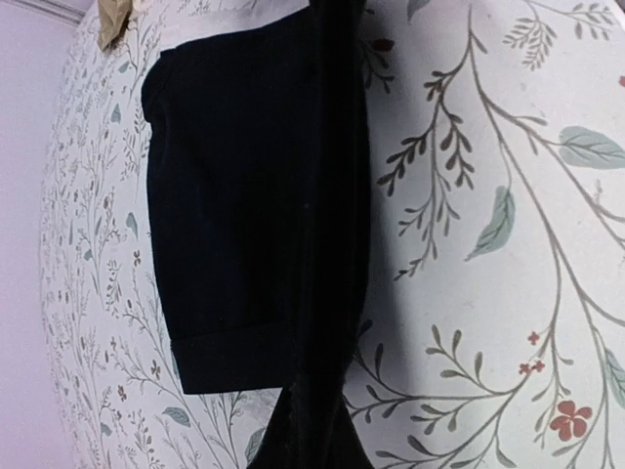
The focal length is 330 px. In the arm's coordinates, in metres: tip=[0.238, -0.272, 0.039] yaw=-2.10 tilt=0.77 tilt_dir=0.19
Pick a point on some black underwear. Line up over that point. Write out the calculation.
Black underwear: pixel (234, 215)
Spot straight below the gripper: (361, 367)
Gap right in the picture ≈ -0.062 m
Gap up in the picture ≈ 0.066 m
Picture right, in the arm's axes = (cos(yaw), sin(yaw)) = (cos(-2.10), sin(-2.10)) = (-0.505, -0.863)
Picture up, in the arm's axes = (-sin(yaw), cos(yaw)) = (0.863, -0.505)
Move = gap right * picture right + gap up * picture up = -0.062 * (-0.505, -0.863) + 0.066 * (0.863, -0.505) = (0.088, 0.020) m
Goal = tip + move = (0.238, -0.272) + (0.088, 0.020) = (0.326, -0.252) m
Distance to move = sqrt(0.088^2 + 0.020^2) = 0.090 m
Already lined up (within 0.02 m)? 0.090 >= 0.02, so no
